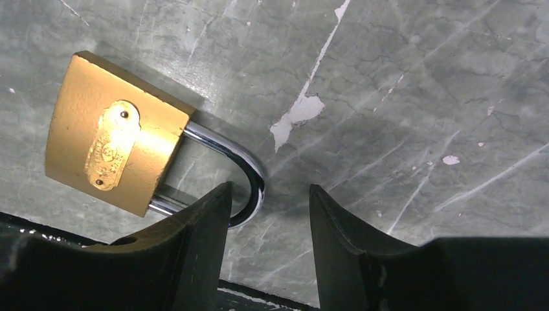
Where along the depth axis is the padlock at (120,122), counting from the camera?
A) 1.2 inches B) 9.1 inches C) 4.7 inches D) 2.4 inches
-> C) 4.7 inches
Q: lateral offset of the padlock from the end effector's fingertips.
A) 2.4 inches right B) 2.4 inches left
-> B) 2.4 inches left
